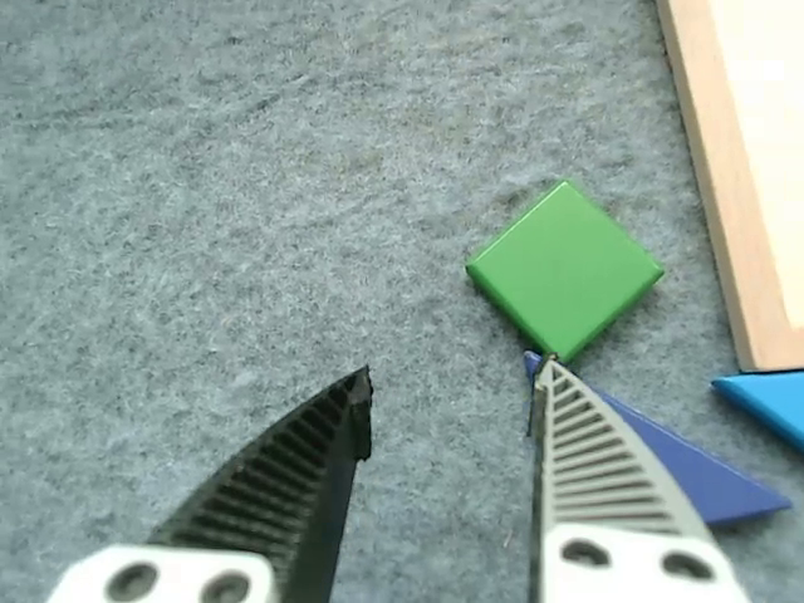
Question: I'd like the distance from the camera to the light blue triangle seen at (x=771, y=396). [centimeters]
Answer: approximately 12.9 cm

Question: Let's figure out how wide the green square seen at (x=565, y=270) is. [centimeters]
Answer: approximately 3.5 cm

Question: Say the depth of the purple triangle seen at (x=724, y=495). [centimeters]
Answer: approximately 12.5 cm

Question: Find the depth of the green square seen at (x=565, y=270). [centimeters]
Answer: approximately 14.1 cm

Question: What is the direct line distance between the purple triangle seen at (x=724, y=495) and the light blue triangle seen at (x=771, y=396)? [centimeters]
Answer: approximately 2.5 cm

